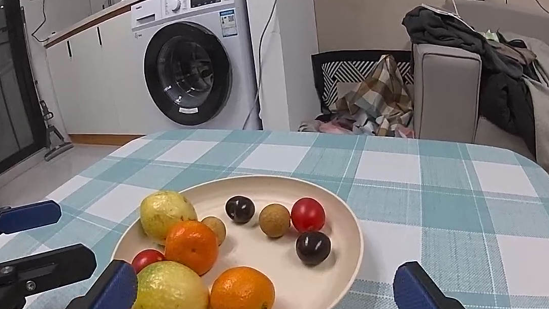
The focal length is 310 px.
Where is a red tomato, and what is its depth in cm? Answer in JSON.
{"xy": [308, 216], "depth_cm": 24.8}
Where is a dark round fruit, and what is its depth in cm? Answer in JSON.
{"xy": [311, 244], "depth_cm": 22.1}
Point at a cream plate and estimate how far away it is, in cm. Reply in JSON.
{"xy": [308, 292], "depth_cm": 20.6}
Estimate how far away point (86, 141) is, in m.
2.052
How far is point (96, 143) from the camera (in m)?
2.007
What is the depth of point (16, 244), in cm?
29.5
